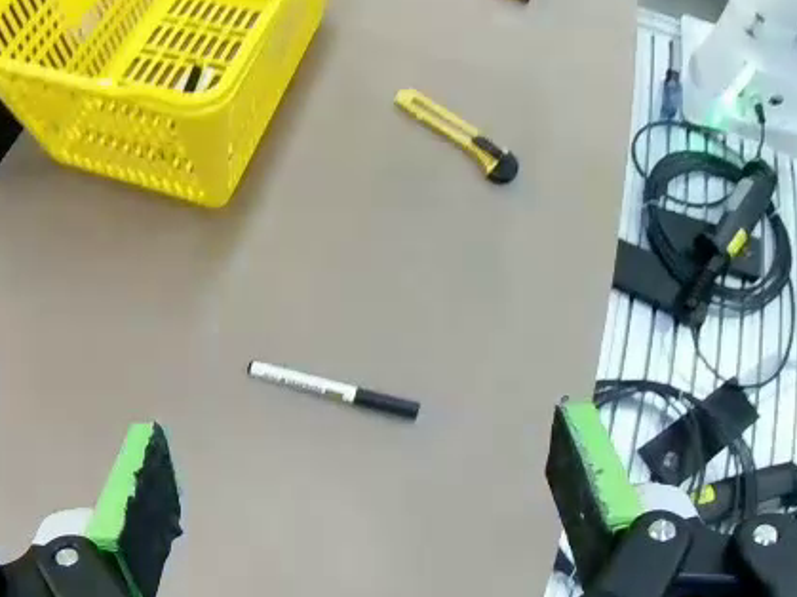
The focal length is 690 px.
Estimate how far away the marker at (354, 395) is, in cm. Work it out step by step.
Actual size ≈ 13.7 cm
Edge pixels: (247, 368), (417, 412)
Size in the image = √((417 - 247)² + (412 - 368)²) = 176 px
Depth = focal length · actual size / size in the image = 690 · 13.7 / 176 = 53.7 cm
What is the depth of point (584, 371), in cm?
54.0
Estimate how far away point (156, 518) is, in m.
0.119
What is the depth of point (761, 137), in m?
0.836
